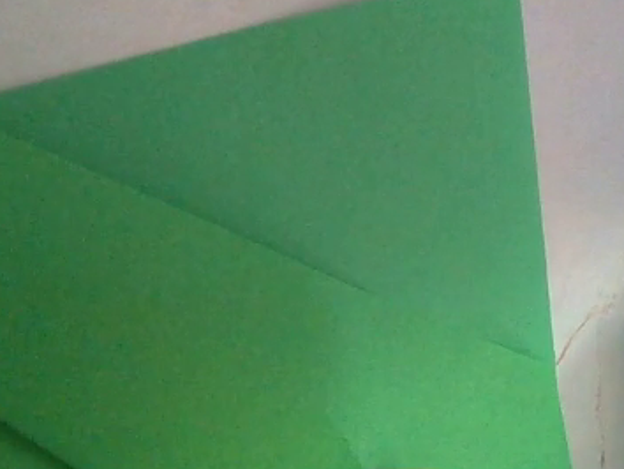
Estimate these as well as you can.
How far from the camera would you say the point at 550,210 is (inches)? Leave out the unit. 4.2
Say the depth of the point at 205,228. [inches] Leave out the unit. 2.7
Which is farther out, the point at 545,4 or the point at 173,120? point at 545,4
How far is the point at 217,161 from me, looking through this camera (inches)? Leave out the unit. 2.7
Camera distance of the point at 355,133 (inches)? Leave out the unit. 3.1
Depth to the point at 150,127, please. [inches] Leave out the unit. 2.5
